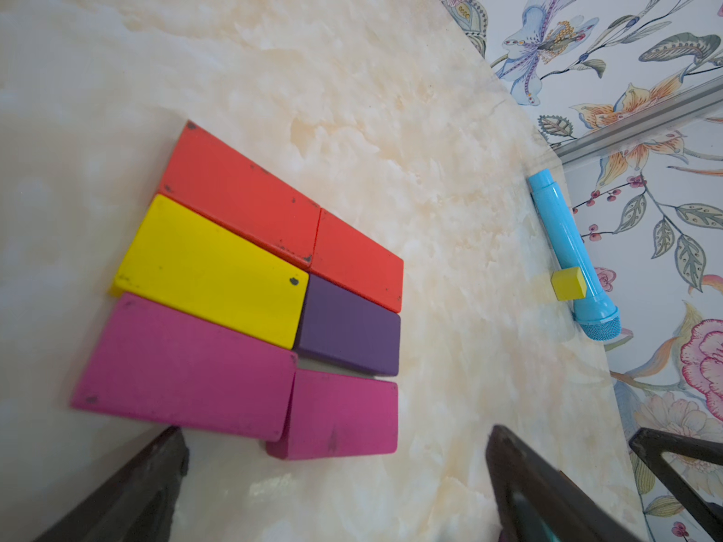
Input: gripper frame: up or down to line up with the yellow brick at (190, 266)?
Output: up
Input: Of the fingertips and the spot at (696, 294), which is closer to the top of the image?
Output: the spot at (696, 294)
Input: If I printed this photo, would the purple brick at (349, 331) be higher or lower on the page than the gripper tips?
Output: higher
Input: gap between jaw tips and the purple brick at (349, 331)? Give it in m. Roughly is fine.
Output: 0.05 m
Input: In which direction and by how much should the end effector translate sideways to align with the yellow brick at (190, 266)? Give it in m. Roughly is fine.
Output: left 0.05 m
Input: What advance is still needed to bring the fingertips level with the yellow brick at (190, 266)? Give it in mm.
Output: 25 mm
